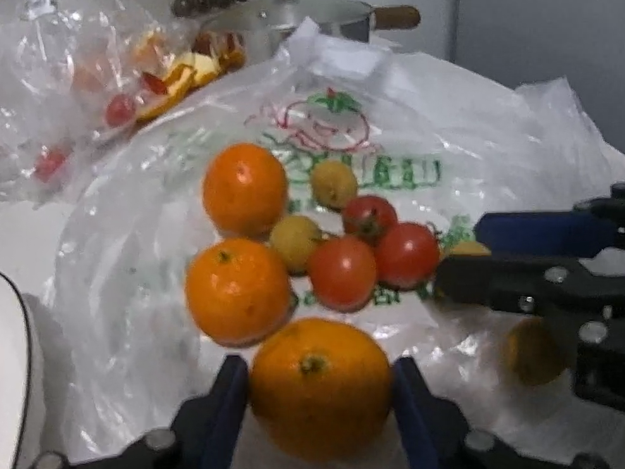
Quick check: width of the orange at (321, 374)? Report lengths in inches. approx. 1.6 inches
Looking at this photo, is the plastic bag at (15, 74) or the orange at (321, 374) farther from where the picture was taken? the plastic bag
